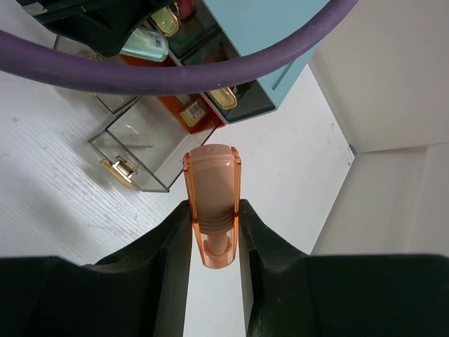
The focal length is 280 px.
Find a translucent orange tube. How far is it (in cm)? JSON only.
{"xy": [211, 182], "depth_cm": 12.7}
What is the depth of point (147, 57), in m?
0.237
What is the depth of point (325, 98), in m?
0.584
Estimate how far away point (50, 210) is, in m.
0.256
